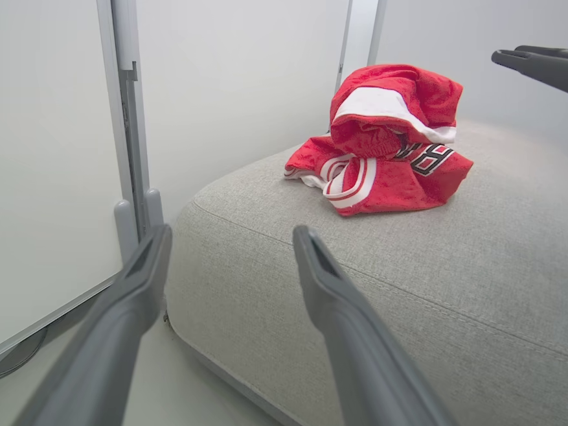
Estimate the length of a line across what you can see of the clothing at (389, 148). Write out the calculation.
Real span ≈ 19.1 cm
Edges: (345, 215), (439, 75)
Span in pixels = √((439 − 345)² + (215 − 75)²) = 169 px
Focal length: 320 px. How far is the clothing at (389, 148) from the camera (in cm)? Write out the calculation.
Distance from the camera = focal length × real span / span in pixels = 320 × 19.1 / 169 = 36.2 cm
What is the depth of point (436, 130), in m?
0.370
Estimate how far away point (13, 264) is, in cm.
51.0
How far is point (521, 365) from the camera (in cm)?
23.5
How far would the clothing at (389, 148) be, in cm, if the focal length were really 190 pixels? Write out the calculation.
Distance from the camera = focal length × real span / span in pixels = 190 × 19.1 / 169 = 21.5 cm
